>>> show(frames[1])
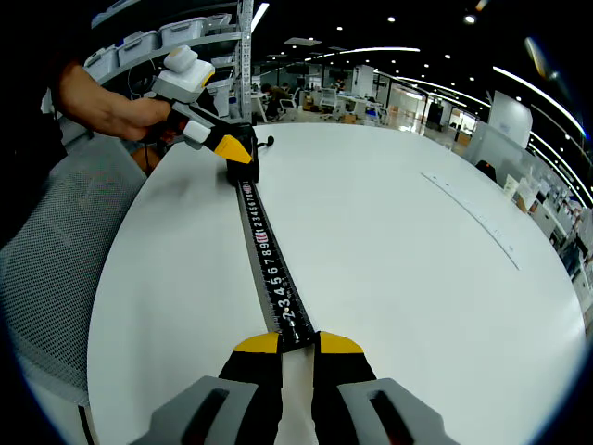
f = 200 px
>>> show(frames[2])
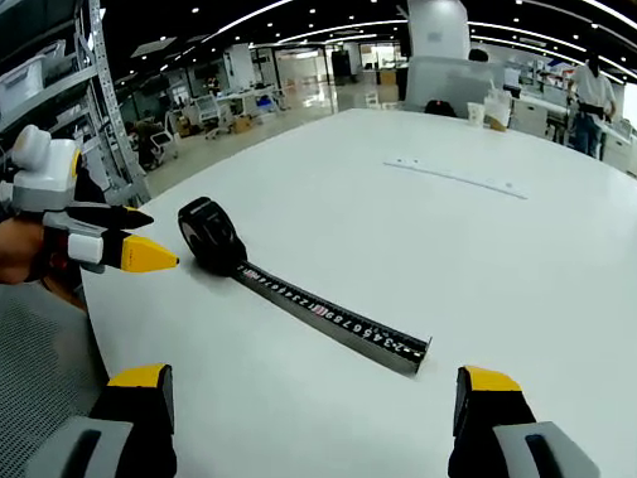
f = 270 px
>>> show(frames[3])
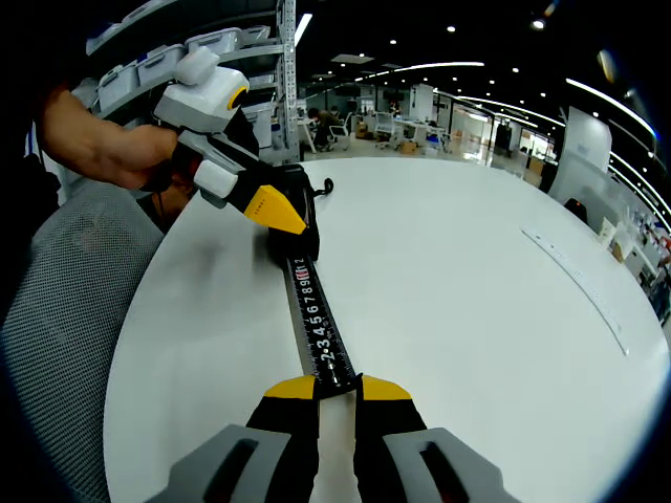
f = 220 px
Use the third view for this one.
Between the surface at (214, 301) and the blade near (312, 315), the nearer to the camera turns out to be the blade near (312, 315).
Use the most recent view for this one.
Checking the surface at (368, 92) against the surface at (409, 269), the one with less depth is the surface at (409, 269).
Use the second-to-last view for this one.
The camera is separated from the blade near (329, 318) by 9.0 inches.
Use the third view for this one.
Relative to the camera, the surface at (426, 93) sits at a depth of 159.9 inches.
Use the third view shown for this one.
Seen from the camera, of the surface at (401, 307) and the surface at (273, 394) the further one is the surface at (401, 307).
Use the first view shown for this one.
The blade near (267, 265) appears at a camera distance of 6.2 inches.
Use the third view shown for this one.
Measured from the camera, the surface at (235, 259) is 9.0 inches away.
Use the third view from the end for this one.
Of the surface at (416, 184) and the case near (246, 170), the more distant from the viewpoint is the surface at (416, 184).
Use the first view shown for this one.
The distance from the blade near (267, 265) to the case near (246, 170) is 6.4 inches.
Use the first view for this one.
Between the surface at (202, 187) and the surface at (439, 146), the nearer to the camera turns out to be the surface at (202, 187).
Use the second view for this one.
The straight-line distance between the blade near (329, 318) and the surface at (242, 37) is 246.7 inches.
